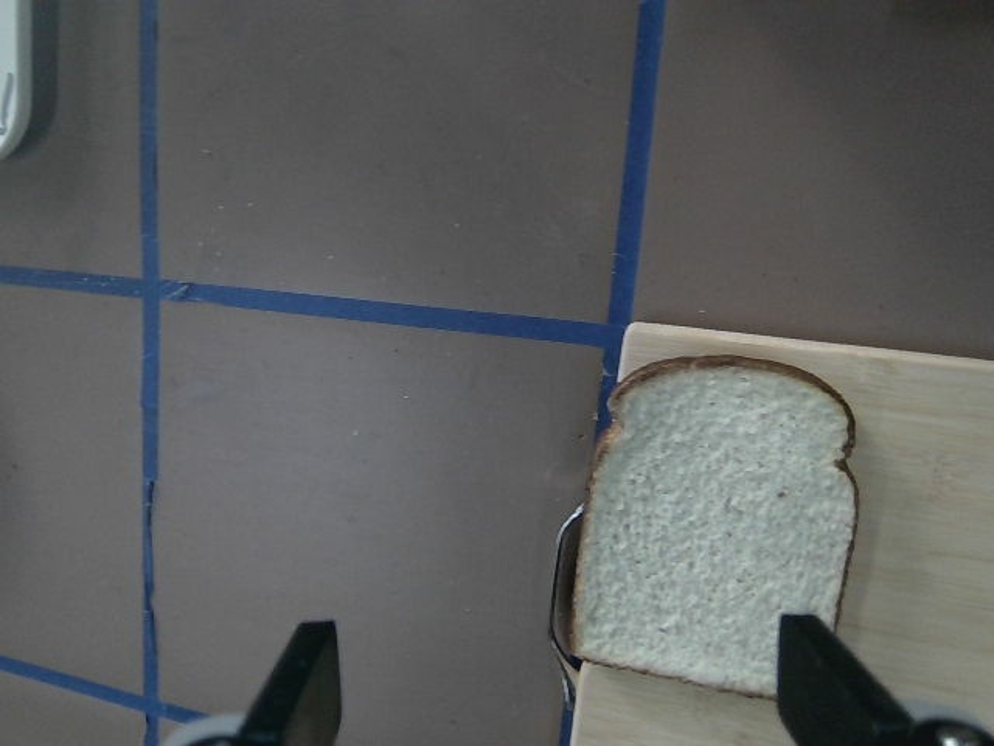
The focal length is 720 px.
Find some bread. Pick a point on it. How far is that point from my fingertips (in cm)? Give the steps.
Where the fingertips would meet: at (553, 633), depth ≈ 16.0 cm
Bread: at (719, 519), depth ≈ 28.5 cm
Forward = object depth − fingertip depth = 28.5 − 16.0 = 12.5 cm
Right of the fingertips ≈ 7.5 cm
Down from the fingertips ≈ 0.0 cm
Distance = √(forward² + right² + down²) = √(12.5² + 7.5² + 0.0²) = 14.6 cm
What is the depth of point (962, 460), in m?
0.270
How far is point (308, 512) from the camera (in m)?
0.364
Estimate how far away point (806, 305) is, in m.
0.289
